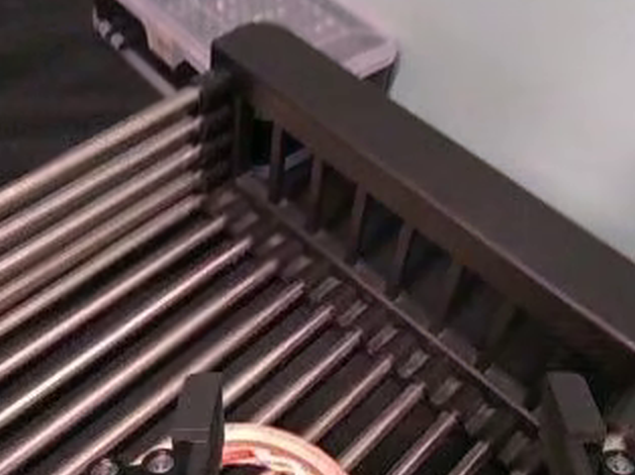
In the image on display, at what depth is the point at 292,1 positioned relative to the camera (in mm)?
405

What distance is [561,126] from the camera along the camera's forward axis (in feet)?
1.14

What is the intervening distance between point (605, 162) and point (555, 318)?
11.2cm

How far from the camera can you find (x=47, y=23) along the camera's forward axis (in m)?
0.46

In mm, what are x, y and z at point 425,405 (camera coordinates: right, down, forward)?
(42, 64, 312)

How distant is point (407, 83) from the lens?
1.352 ft

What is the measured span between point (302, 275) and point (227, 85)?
0.09m

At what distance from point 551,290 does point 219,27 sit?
21.9 centimetres

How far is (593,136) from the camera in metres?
0.34

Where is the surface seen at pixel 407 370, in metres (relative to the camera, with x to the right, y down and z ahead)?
(0.035, 0.051, 0.313)

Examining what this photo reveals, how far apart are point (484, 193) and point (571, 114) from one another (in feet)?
0.30

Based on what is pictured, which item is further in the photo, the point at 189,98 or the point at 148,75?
the point at 148,75

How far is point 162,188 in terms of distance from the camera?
340mm

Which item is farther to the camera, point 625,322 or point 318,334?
point 318,334

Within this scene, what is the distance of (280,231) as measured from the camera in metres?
0.35

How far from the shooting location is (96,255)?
333 millimetres

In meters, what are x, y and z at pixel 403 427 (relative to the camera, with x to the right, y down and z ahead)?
(0.033, 0.071, 0.308)

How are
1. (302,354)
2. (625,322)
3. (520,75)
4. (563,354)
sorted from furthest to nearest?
1. (520,75)
2. (302,354)
3. (563,354)
4. (625,322)

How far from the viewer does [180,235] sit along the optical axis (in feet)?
1.15

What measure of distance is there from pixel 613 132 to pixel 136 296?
0.21 meters

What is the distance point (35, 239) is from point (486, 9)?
212mm

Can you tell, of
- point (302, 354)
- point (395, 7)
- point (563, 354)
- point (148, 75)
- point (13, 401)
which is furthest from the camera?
point (148, 75)

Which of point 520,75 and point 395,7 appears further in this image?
point 395,7
